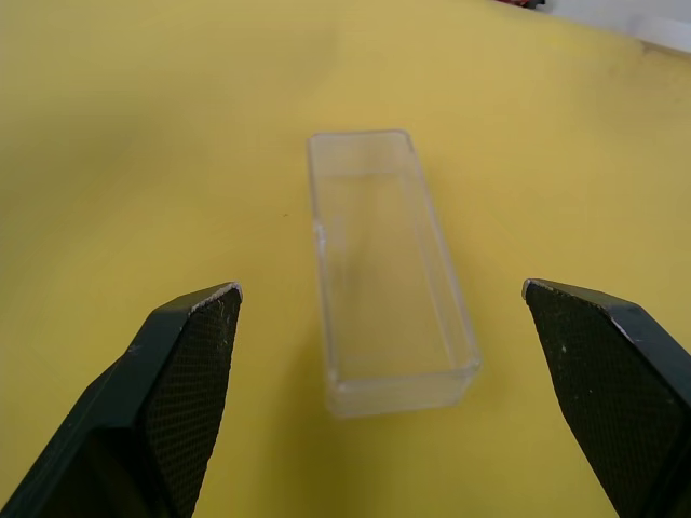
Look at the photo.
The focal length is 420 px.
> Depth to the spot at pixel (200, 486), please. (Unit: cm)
7.3
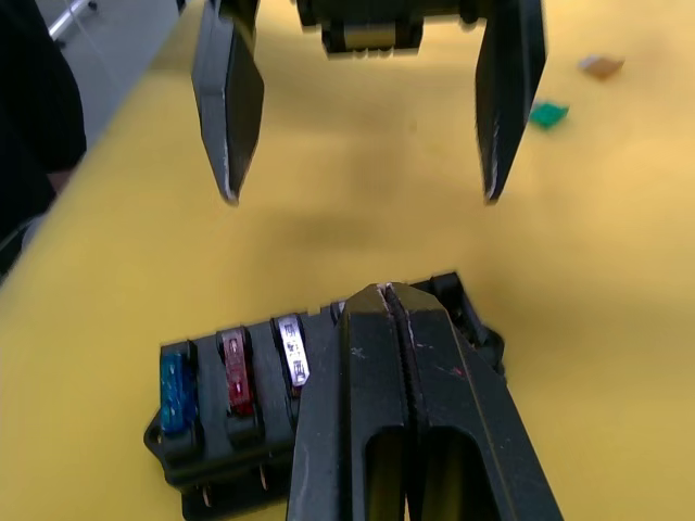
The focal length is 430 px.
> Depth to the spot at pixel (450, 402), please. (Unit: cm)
6.0
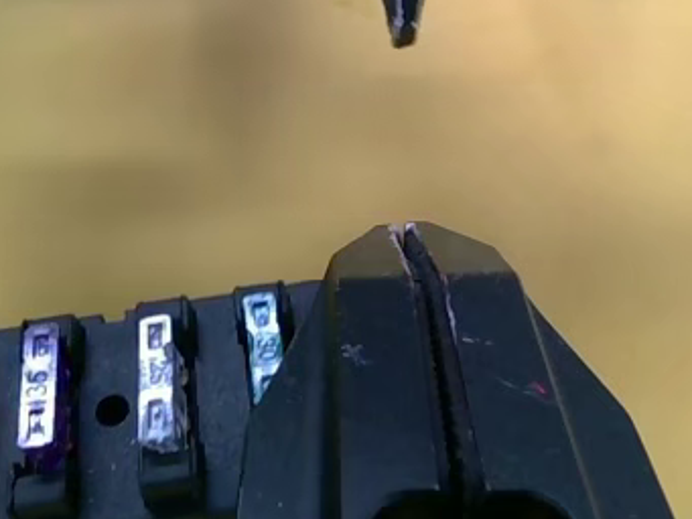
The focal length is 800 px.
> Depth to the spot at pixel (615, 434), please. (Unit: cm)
6.7
